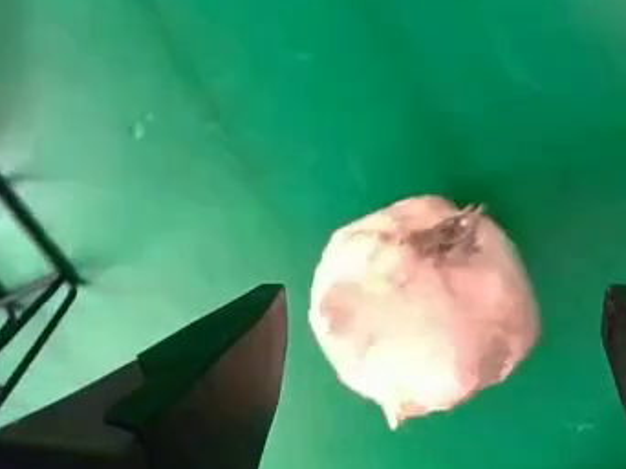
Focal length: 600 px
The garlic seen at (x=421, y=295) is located 0.012 metres from the end effector's fingertips.
